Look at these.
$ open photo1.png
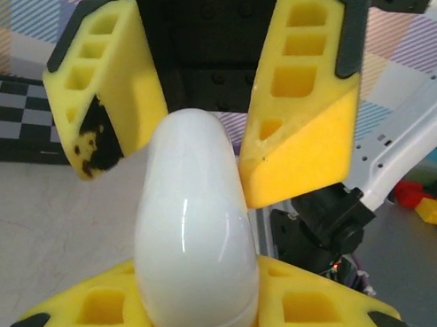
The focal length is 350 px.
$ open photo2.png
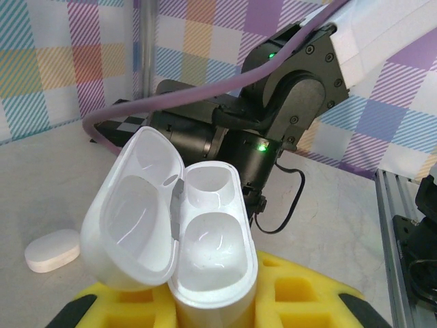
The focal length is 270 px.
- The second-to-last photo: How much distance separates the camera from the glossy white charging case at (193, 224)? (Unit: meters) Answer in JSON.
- {"value_m": 0.05}
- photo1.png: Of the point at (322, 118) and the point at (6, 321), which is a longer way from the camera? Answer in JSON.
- {"value": "point at (6, 321)"}
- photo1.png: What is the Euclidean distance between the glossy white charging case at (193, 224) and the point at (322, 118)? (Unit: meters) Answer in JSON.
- {"value_m": 0.04}
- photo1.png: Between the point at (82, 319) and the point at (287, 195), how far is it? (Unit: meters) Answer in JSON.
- {"value_m": 0.05}
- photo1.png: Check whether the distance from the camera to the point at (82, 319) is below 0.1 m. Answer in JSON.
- {"value": true}
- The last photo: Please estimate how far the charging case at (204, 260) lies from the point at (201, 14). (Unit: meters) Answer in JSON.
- {"value_m": 0.80}
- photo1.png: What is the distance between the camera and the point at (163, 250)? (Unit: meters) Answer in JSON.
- {"value_m": 0.05}
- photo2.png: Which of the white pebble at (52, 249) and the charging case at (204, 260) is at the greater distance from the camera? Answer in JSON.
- {"value": "white pebble"}
